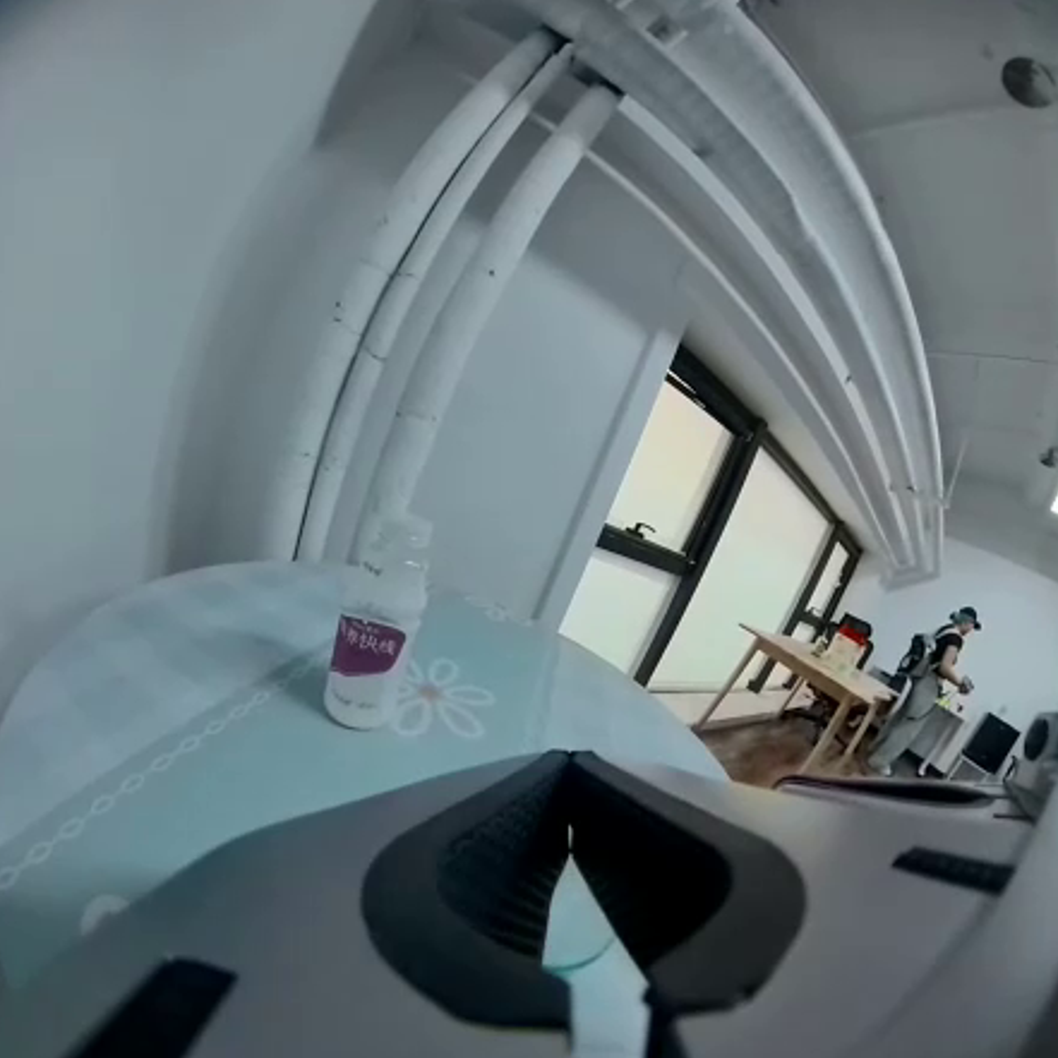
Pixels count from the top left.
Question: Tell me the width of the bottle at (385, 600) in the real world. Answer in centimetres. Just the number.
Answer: 6.2

